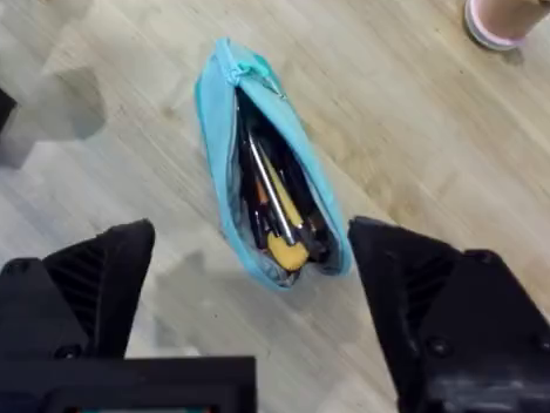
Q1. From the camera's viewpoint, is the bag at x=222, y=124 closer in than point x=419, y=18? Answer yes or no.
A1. yes

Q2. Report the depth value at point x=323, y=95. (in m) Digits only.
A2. 0.449

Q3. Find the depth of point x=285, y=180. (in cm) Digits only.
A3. 40.3

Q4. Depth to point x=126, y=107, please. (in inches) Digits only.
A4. 16.2

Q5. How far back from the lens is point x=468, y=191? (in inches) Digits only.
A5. 18.4

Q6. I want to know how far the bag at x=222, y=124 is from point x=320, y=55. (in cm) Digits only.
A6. 15.2

